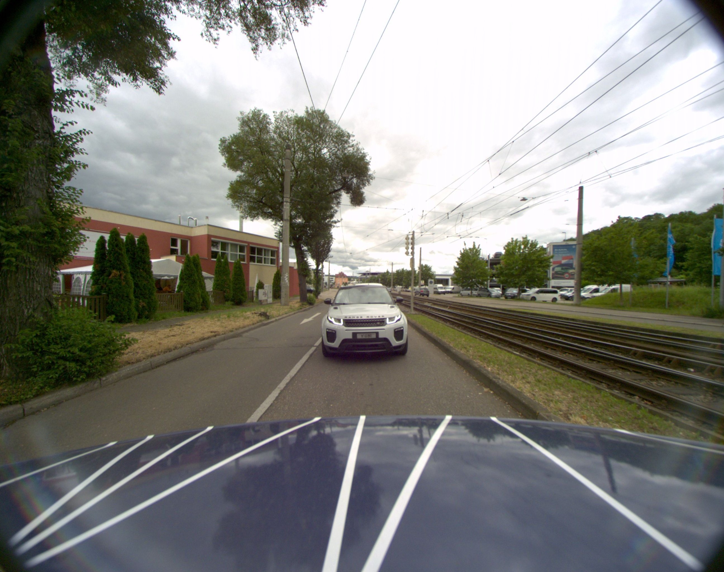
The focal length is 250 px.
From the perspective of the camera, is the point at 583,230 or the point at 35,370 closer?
the point at 35,370

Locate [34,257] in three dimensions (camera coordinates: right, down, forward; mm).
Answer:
(-4588, -441, 3545)

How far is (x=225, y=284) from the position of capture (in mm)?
16671

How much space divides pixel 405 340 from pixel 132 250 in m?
11.6

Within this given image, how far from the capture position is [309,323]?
486 inches

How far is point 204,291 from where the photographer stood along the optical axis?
14.4m

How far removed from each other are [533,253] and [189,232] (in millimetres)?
38881

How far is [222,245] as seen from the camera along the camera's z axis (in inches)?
975

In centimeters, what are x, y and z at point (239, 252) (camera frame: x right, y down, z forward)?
(-1273, -374, 2605)

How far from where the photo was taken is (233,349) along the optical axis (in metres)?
7.26

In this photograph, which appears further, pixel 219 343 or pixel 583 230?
pixel 583 230

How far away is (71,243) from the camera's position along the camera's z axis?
3971 mm

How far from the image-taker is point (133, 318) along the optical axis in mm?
9719

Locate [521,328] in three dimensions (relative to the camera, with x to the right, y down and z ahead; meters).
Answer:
(6.89, 1.72, 11.09)

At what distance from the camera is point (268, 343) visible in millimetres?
7914

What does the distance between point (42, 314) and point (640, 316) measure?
26.6 m

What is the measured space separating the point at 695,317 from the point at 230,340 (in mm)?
26417

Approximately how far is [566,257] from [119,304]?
65893 millimetres

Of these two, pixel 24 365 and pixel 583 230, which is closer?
pixel 24 365

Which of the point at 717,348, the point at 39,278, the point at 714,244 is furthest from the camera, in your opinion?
the point at 714,244

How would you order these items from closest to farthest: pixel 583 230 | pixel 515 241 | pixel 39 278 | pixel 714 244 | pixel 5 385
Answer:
pixel 5 385, pixel 39 278, pixel 714 244, pixel 583 230, pixel 515 241

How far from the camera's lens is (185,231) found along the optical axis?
934 inches

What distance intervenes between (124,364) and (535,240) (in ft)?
128
